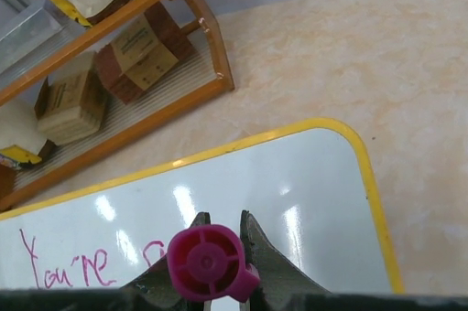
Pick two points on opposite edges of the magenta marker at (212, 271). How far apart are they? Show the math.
True size ≈ 1.5 cm
Edges: (212, 299), (214, 224)
Size in the image = √((214 - 212)² + (299 - 224)²) = 75 px
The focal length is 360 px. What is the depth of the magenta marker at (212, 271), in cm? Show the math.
Depth = focal length × true size / size in the image = 360 × 1.5 / 75 = 7.2 cm
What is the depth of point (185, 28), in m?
0.593
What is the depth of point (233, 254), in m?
0.078
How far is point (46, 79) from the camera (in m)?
0.630
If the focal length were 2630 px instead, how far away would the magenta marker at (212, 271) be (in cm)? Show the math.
Depth = focal length × true size / size in the image = 2630 × 1.5 / 75 = 52.6 cm
